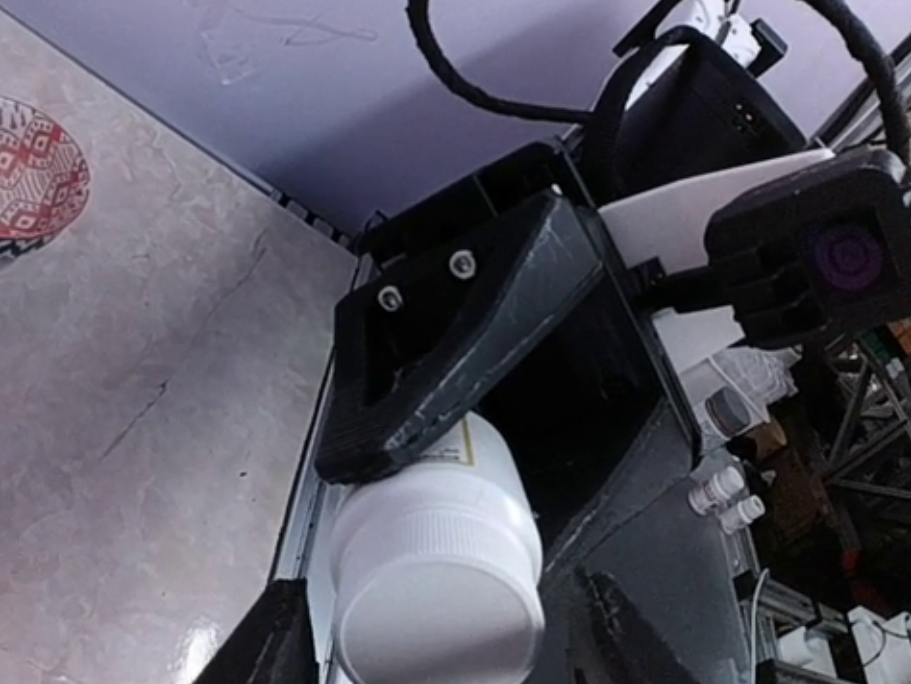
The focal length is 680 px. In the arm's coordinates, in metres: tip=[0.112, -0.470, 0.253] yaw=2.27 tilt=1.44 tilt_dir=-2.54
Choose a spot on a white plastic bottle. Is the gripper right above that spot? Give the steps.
White plastic bottle: pixel (437, 546)
Going straight down, the gripper lands at: (441, 605)
Offset right in the image ≈ -0.014 m
Offset up in the image ≈ -0.003 m
Image right, in the arm's axes = (cos(yaw), sin(yaw)) = (cos(2.27), sin(2.27)) = (-0.644, 0.765)
Image up, in the arm's axes = (-sin(yaw), cos(yaw)) = (-0.765, -0.644)
Move = offset right × image right + offset up × image up = -0.014 × (-0.644, 0.765) + (-0.003) × (-0.765, -0.644) = (0.011, -0.009) m
New position = tip + move = (0.112, -0.470) + (0.011, -0.009) = (0.123, -0.479) m
Length of the move = √(0.011² + (-0.009)²) = 0.014 m
Lined up (within 0.02 m)? 0.014 < 0.02, so yes
